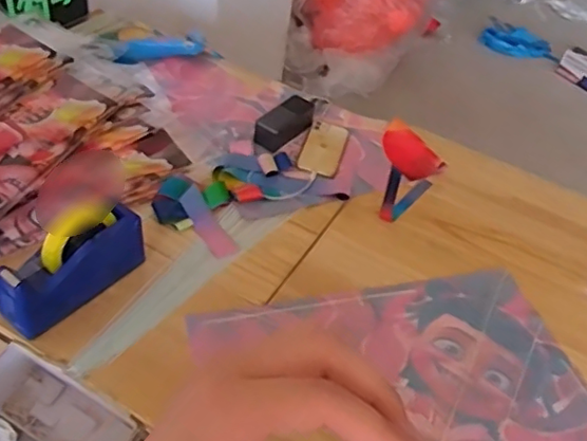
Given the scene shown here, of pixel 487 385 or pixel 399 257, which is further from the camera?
pixel 399 257

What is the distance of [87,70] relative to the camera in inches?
43.22

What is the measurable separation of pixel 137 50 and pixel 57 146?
1.237 ft

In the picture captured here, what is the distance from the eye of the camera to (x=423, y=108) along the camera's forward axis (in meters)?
2.264

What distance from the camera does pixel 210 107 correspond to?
3.968ft

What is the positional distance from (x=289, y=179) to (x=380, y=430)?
2.828 ft

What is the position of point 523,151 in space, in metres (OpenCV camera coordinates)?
(0.795, -0.238, 2.189)

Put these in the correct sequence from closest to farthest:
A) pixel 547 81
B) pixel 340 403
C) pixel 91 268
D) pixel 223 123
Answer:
pixel 340 403 < pixel 91 268 < pixel 223 123 < pixel 547 81

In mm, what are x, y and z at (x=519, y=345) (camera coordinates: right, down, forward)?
(324, 178, 904)

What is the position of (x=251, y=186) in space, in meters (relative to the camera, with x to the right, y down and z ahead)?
(-0.071, -0.057, 1.056)

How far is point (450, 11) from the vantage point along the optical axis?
269.9cm

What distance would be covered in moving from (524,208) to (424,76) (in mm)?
1315

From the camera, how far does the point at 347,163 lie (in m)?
1.148

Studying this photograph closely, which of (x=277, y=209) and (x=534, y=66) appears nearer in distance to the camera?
(x=277, y=209)

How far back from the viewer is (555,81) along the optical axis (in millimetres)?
2444

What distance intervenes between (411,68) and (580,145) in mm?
652

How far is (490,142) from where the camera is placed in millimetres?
2211

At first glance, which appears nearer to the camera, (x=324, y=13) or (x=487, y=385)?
(x=487, y=385)

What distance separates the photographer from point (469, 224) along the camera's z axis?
41.86 inches

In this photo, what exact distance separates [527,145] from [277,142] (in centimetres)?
139.4

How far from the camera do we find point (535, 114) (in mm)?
2316

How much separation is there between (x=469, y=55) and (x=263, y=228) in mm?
1787

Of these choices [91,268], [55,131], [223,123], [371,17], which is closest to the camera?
[91,268]
